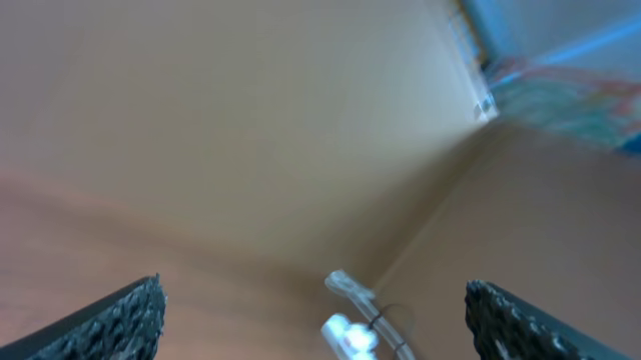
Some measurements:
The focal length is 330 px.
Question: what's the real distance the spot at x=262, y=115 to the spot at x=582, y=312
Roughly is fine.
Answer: 33 inches

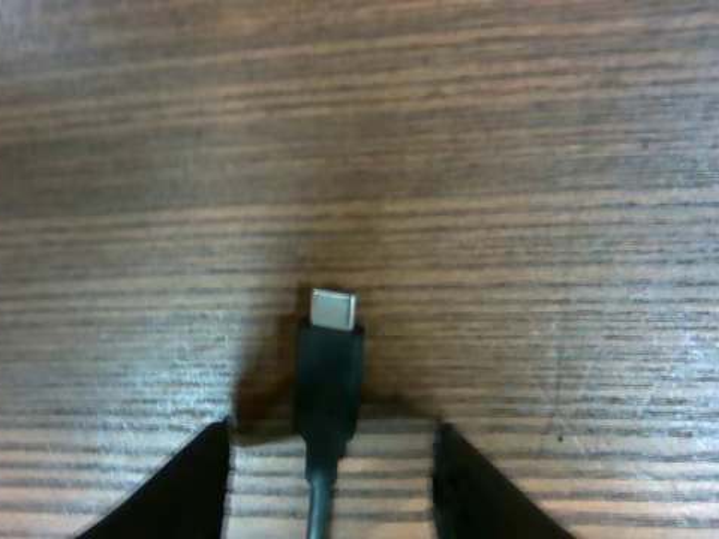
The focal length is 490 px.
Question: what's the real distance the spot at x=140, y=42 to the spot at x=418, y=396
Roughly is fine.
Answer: 3 inches

